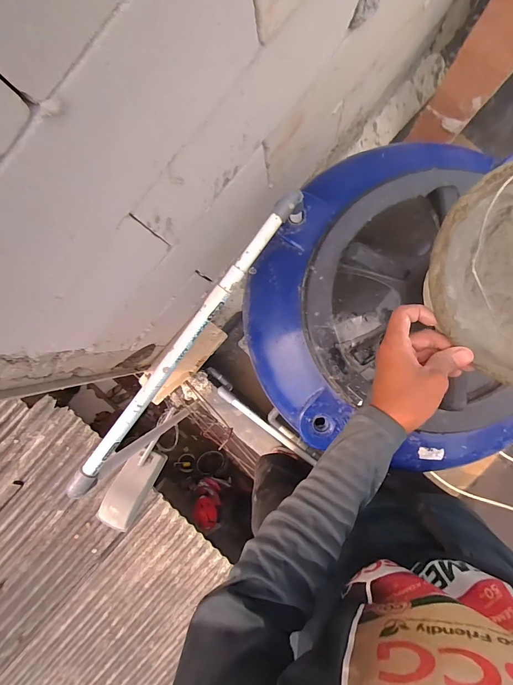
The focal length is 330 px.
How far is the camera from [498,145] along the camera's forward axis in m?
1.34

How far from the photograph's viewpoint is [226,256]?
98.0cm

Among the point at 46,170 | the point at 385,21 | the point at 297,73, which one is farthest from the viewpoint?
the point at 385,21

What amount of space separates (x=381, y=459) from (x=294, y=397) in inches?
13.01

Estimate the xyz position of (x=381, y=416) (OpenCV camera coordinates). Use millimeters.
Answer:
(127, 75, 339)

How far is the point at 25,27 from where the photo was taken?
0.873ft

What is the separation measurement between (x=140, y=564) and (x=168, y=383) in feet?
5.39

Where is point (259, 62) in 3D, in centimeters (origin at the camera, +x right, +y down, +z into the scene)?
(0.5, -42.3, 50.2)

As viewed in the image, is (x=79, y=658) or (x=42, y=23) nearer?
(x=42, y=23)

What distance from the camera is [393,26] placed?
77.8 cm

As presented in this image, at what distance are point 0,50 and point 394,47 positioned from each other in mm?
995

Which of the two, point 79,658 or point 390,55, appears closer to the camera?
point 390,55

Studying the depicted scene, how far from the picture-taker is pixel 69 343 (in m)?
0.67

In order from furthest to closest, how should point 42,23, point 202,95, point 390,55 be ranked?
point 390,55
point 202,95
point 42,23

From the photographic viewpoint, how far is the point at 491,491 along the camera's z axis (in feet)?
4.30

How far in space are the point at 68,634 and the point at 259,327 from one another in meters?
2.55

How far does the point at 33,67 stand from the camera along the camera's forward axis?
0.935 feet

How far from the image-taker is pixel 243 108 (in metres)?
0.55

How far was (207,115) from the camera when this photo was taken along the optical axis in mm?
492

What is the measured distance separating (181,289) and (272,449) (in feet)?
2.42

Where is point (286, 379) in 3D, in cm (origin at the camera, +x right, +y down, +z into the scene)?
(5.9, 7.5, 66.6)

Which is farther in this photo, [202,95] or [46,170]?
[202,95]

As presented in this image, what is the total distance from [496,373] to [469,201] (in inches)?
7.20
